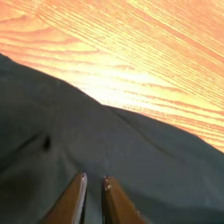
### does the dark cloth at (21, 137) exceed 0.4 meters in distance from the camera
True or false?
False

### Is point (41, 127) at a shallower depth than point (137, 117)? True or false?
True

### Tell me the distance from the viewpoint to point (68, 47).
Approx. 0.241 meters

### How far away does point (125, 81) sit from the point where this was shot?
Approx. 0.267 meters

### How far into the scene is point (149, 71), counting from the camera?
Approx. 0.286 meters

